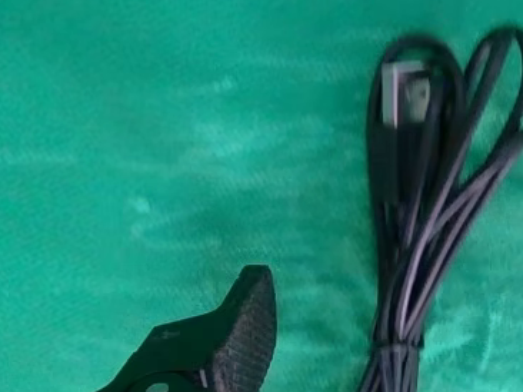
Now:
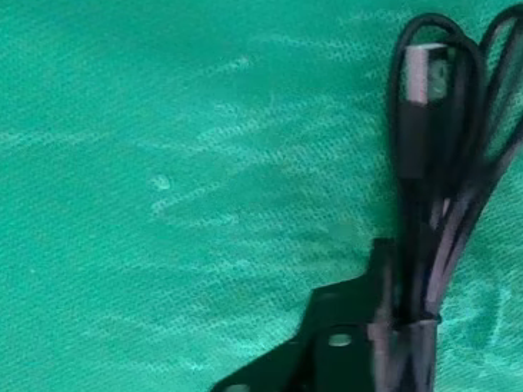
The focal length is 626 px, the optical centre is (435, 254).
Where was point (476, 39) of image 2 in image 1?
[463, 59]
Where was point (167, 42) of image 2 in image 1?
[148, 61]
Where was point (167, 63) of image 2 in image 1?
[148, 83]
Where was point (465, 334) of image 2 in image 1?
[453, 359]
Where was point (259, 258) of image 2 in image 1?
hidden
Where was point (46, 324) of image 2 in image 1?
[23, 348]
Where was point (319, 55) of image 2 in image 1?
[306, 75]
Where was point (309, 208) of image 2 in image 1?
[295, 231]
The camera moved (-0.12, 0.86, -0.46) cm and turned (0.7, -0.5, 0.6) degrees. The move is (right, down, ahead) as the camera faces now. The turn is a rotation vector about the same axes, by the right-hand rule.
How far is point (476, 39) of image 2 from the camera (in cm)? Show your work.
In image 1: (463, 59)
Lens distortion: small
Corrected for the turn = (463, 59) rotated by (-0.7, 0.5, -0.6) degrees = (466, 67)
Shift in y = 67 - 39 = 28 px
Pixels from centre = 67 - 254 = -187 px
Depth = (focal length * move down - pixels from centre * move ahead) / shift = (626 * 0.86 - (-187) * (-0.46)) / 28 = (538.36 - 86.02) / 28 = 452.34 / 28 = 16.2 cm
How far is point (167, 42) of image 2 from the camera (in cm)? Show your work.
In image 1: (148, 61)
Lens distortion: small
Corrected for the turn = (148, 61) rotated by (-0.7, 0.5, -0.6) degrees = (154, 73)
Shift in y = 73 - 42 = 31 px
Pixels from centre = 73 - 254 = -181 px
Depth = (focal length * move down - pixels from centre * move ahead) / shift = (626 * 0.86 - (-181) * (-0.46)) / 31 = (538.36 - 83.26) / 31 = 455.1 / 31 = 14.7 cm
